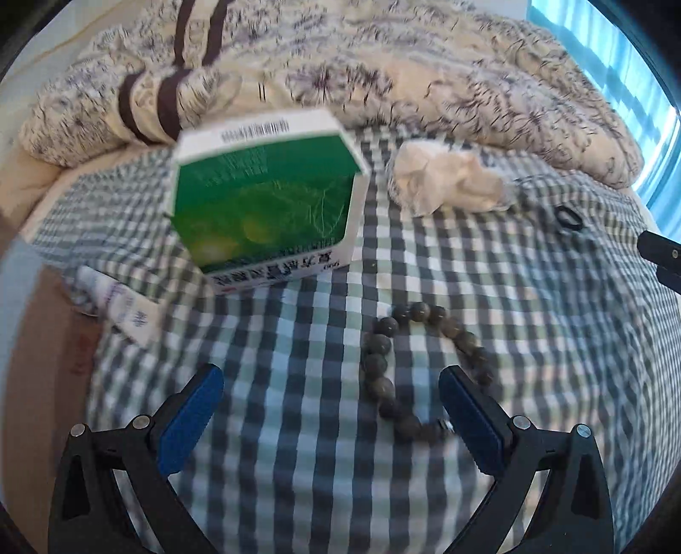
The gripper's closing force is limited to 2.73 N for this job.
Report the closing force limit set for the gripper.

The closing force limit is 2.73 N.

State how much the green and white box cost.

The photo can't show what the box cost.

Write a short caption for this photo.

Gripper above small items on checked fabric

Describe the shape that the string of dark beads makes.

The beads form a rough ring.

What distance is the point at (456,413) from the camera at?

The distance from the camera to the point at (456,413) is 8.3cm.

